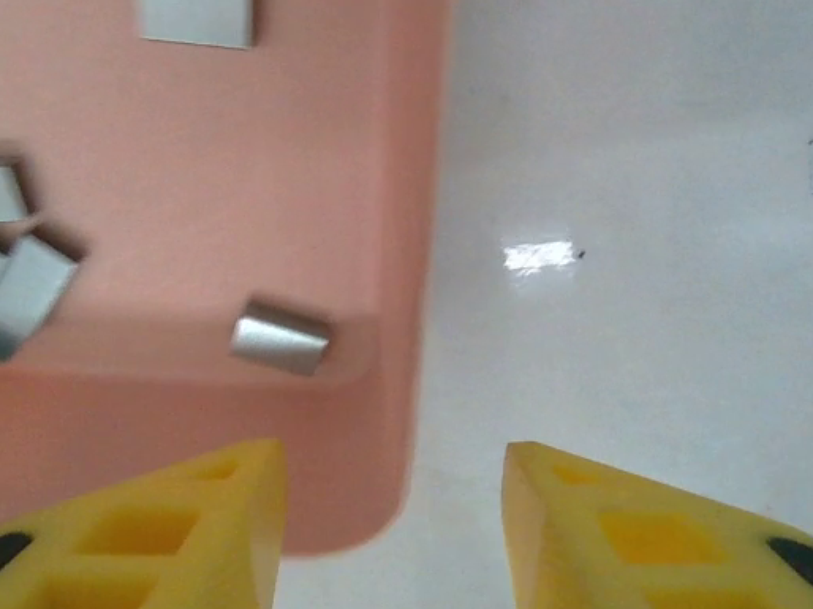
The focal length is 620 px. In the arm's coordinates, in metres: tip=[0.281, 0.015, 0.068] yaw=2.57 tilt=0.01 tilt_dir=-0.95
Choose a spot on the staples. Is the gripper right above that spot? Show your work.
Staples: at (193, 7)
Going straight down, the gripper lands at: (396, 293)
Gap right in the picture ≈ -0.037 m
Gap up in the picture ≈ 0.061 m
Picture right, in the arm's axes = (cos(yaw), sin(yaw)) = (cos(2.57), sin(2.57)) = (-0.841, 0.541)
Picture up, in the arm's axes = (-sin(yaw), cos(yaw)) = (-0.541, -0.841)
Move = gap right × picture right + gap up × picture up = -0.037 × (-0.841, 0.541) + 0.061 × (-0.541, -0.841) = (-0.002, -0.071) m
New position = tip + move = (0.281, 0.015) + (-0.002, -0.071) = (0.279, -0.056) m
Length of the move = √((-0.002)² + (-0.071)²) = 0.071 m
Lined up (within 0.02 m)? 0.071 ≥ 0.02, so no
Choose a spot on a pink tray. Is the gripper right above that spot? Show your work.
Pink tray: at (412, 184)
Going straight down, the gripper lands at: (396, 293)
Gap right in the picture ≈ 0.003 m
Gap up in the picture ≈ 0.027 m
Picture right, in the arm's axes = (cos(yaw), sin(yaw)) = (cos(2.57), sin(2.57)) = (-0.841, 0.541)
Picture up, in the arm's axes = (-sin(yaw), cos(yaw)) = (-0.541, -0.841)
Move = gap right × picture right + gap up × picture up = 0.003 × (-0.841, 0.541) + 0.027 × (-0.541, -0.841) = (-0.017, -0.021) m
New position = tip + move = (0.281, 0.015) + (-0.017, -0.021) = (0.264, -0.006) m
Length of the move = √((-0.017)² + (-0.021)²) = 0.027 m
Lined up (within 0.02 m)? 0.027 ≥ 0.02, so no
